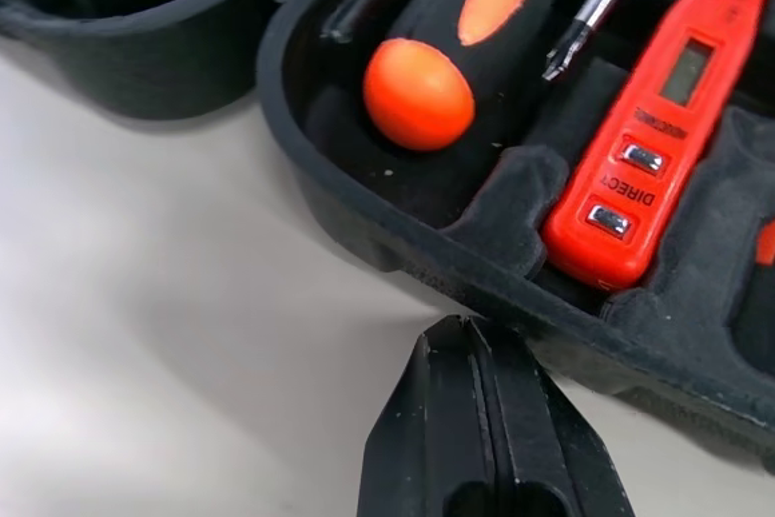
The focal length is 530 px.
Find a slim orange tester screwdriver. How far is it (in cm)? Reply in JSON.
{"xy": [604, 229], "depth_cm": 9.7}
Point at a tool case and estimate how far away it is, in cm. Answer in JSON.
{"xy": [682, 345], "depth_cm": 8.9}
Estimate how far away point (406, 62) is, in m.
0.098
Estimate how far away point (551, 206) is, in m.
0.098
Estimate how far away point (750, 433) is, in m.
0.080
